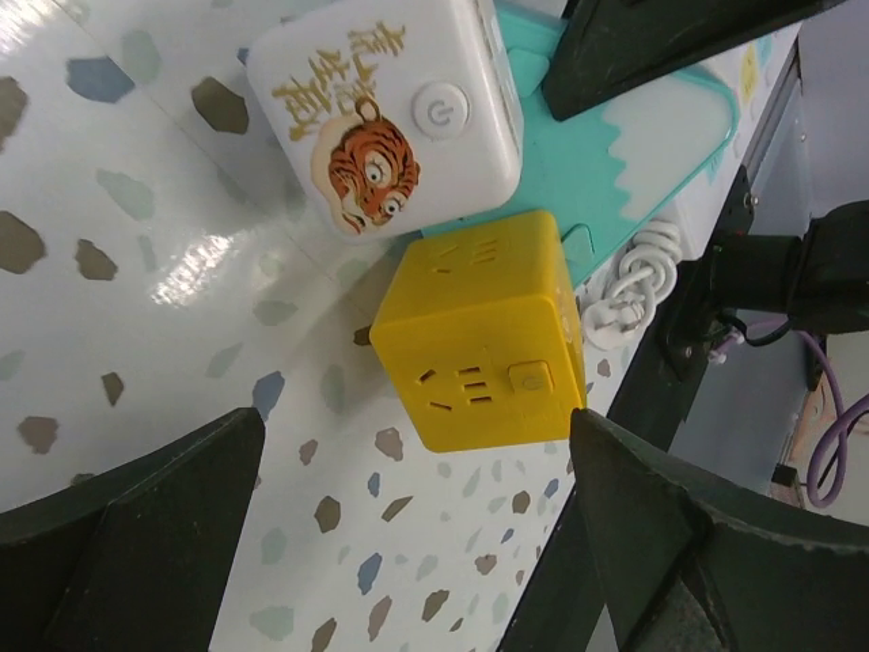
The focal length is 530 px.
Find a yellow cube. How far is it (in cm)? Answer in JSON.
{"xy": [478, 342], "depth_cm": 15.7}
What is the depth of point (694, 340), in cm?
44.7
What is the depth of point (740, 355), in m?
0.570
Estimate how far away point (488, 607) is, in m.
0.310
